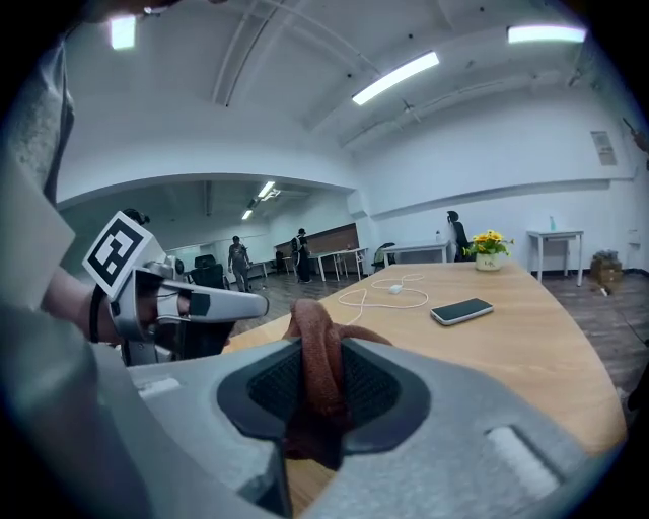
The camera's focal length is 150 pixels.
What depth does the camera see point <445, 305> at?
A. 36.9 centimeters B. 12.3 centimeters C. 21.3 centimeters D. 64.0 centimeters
A
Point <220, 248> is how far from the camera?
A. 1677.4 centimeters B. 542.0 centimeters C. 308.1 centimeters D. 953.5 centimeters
B
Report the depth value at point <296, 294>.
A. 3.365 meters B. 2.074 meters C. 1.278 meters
A
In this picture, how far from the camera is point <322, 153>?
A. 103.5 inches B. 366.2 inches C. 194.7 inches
A
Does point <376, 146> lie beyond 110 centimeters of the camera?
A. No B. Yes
B
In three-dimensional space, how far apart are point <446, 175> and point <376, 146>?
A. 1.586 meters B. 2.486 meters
A
